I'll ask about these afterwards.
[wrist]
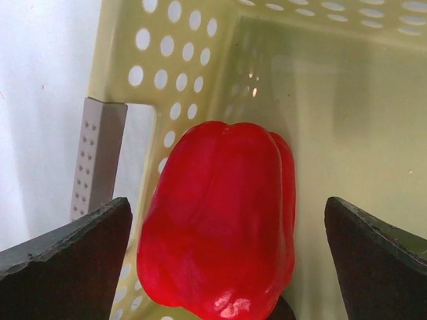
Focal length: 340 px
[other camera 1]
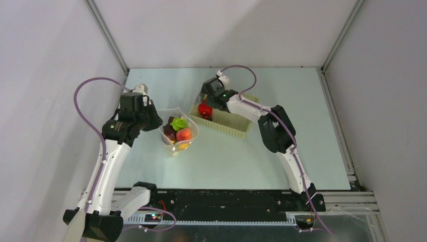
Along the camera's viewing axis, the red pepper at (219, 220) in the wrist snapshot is 13.7 cm out.
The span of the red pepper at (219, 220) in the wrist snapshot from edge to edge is 7.0 cm.
